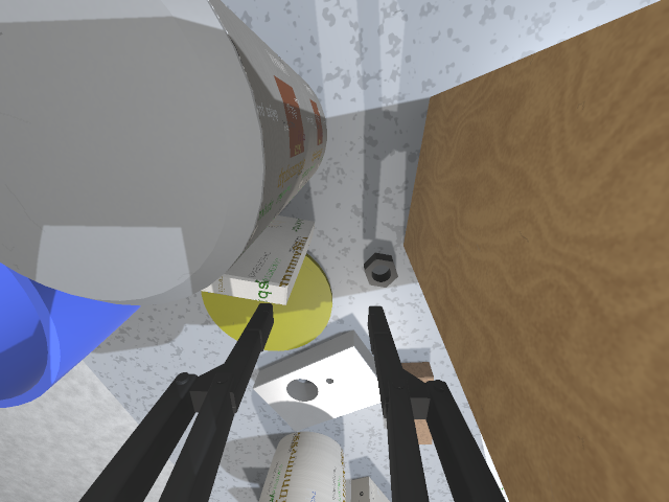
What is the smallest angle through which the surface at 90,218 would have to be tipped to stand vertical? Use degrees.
90
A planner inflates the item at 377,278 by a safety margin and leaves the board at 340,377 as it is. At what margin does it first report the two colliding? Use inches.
2
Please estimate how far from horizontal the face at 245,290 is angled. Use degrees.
0
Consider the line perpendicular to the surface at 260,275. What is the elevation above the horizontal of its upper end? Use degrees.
2
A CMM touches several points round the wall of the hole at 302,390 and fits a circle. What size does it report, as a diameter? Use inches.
1
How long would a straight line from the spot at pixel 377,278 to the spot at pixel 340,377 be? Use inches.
3
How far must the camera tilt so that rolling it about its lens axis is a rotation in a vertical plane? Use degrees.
65
